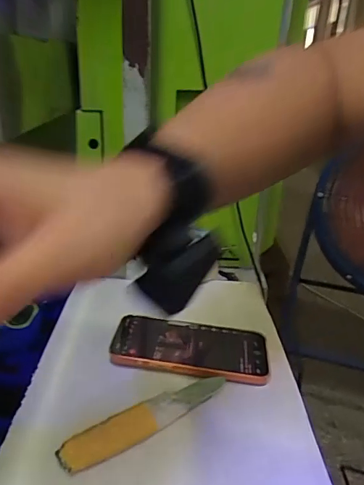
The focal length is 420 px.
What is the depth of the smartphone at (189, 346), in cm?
45.2
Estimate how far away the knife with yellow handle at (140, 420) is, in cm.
36.0
